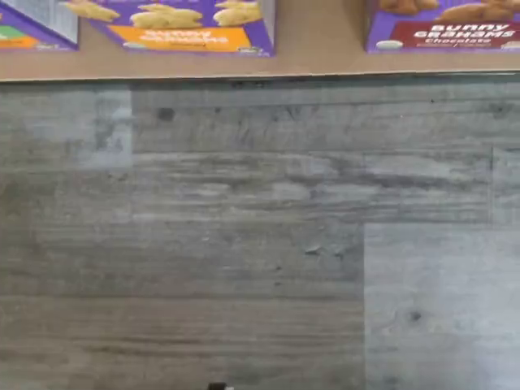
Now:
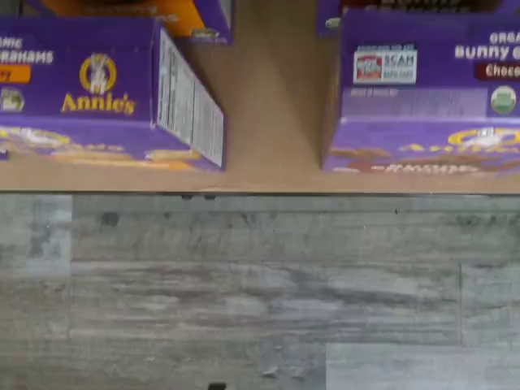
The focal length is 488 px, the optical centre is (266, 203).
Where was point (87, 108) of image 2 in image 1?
out of view
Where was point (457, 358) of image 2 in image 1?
[486, 235]
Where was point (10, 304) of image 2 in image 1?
[78, 192]
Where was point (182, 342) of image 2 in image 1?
[233, 224]
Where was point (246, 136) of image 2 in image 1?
[294, 22]
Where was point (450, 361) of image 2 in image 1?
[480, 237]
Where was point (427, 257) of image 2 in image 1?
[461, 143]
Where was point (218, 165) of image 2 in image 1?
[272, 43]
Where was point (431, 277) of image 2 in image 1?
[464, 161]
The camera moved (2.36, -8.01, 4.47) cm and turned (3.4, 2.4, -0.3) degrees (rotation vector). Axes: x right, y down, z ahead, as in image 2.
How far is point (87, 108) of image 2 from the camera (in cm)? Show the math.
Same point in image 1: out of view, so can't triangulate
Estimated depth ≈ 21.0 cm
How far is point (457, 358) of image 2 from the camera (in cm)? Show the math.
Same point in image 1: (486, 235)
Lens distortion: small
Corrected for the turn = (486, 235) rotated by (-3.4, -2.4, 0.3) degrees = (463, 264)
Shift in y = 264 - 358 = -94 px
Pixels from centre = 264 - 203 = 61 px
Depth = (focal length × move down - pixels from centre × move ahead) / shift = (488 × (-8.01) - 61 × 4.47) / (-94) = (-3908.88 - 272.67) / (-94) = -4181.55 / (-94) = 44.5 cm
